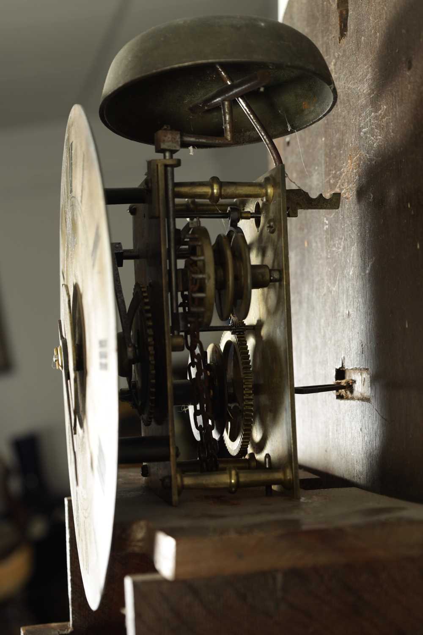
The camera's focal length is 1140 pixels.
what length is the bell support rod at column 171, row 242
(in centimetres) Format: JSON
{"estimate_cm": 8.4}
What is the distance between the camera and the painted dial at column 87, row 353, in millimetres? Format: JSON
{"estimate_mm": 486}
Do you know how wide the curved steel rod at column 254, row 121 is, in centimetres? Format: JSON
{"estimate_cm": 0.4}
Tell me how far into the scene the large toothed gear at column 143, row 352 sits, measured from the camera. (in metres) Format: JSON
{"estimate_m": 0.541}
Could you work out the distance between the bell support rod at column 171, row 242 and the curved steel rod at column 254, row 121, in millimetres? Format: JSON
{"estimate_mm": 81}
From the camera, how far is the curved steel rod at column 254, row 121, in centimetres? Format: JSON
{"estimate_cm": 55.1}
